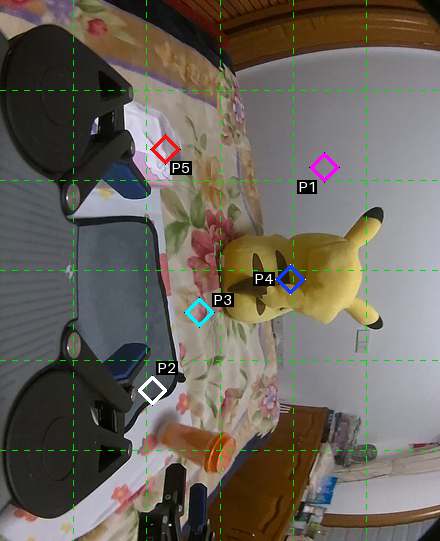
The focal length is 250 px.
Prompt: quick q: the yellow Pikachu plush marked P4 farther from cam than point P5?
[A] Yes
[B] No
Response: A

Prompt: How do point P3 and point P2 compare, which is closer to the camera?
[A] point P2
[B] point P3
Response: A

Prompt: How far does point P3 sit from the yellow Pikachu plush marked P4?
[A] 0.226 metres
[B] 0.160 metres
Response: A

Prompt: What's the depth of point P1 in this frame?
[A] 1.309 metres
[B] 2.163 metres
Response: A

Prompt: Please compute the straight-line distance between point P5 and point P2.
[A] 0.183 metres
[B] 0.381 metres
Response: B

